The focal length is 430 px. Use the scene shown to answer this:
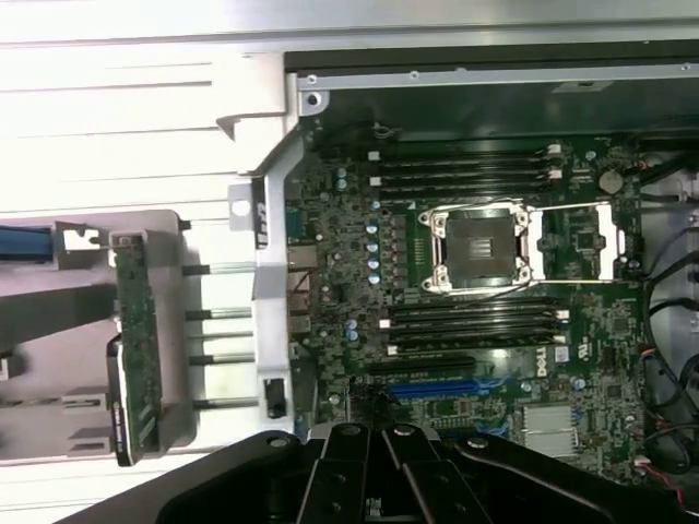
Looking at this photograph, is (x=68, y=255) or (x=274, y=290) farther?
(x=68, y=255)

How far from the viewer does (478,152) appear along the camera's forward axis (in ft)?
1.175

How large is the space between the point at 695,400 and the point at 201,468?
0.429 m

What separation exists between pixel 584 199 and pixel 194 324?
354mm

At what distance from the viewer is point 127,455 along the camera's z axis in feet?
0.986

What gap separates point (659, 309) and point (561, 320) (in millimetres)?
94

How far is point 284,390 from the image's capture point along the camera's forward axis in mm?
212

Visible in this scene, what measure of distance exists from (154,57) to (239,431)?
1.106 ft

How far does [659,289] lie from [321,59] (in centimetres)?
36.0

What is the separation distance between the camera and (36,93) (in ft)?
1.207

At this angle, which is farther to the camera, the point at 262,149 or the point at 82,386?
the point at 82,386

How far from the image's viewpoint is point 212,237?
37.6 centimetres

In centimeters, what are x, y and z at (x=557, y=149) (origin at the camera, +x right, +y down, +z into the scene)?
(16.9, -9.5, 34.5)

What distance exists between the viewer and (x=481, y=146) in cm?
35.8

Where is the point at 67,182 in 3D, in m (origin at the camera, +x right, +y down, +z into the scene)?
(-0.245, -0.073, 0.371)

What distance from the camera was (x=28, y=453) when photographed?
14.47 inches

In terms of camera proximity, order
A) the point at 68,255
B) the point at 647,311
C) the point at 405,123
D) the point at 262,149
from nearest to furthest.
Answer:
the point at 262,149 → the point at 405,123 → the point at 68,255 → the point at 647,311

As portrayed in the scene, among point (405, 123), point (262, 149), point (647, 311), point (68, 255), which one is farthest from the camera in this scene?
point (647, 311)

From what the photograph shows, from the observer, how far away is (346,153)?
1.165 feet

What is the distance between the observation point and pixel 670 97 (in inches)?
10.09

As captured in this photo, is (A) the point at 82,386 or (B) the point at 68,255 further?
(A) the point at 82,386

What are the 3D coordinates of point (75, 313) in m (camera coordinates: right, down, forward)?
(-0.204, 0.035, 0.319)

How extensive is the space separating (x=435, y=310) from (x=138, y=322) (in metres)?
0.233
